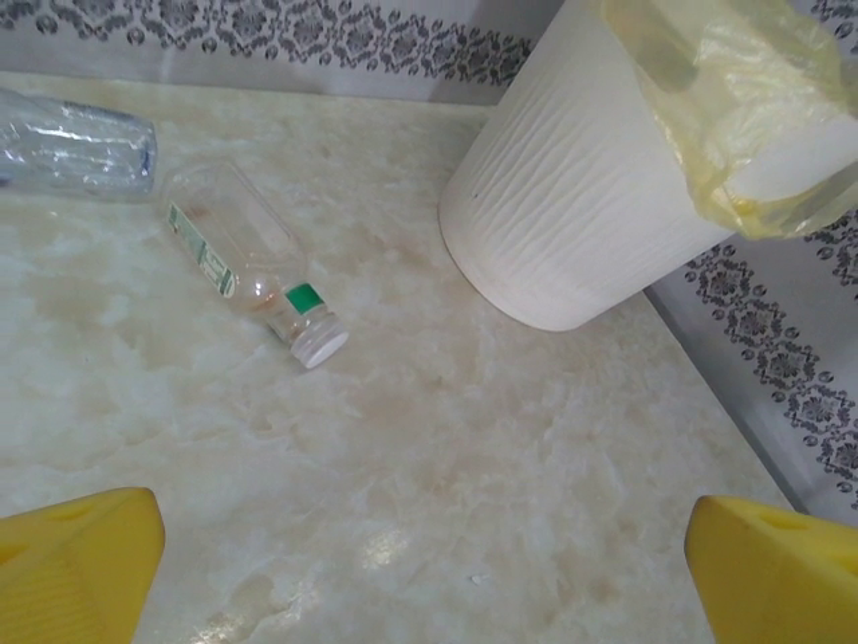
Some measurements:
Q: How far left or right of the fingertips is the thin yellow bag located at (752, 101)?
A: right 18.4 centimeters
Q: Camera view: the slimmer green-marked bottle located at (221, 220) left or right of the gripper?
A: left
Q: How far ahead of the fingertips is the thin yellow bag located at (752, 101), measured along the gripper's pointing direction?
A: 25.1 centimeters
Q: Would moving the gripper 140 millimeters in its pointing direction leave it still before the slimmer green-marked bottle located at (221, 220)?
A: yes
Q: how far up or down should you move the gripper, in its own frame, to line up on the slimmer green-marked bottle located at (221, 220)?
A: down 3.5 centimeters
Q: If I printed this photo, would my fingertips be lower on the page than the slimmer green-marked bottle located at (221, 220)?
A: yes
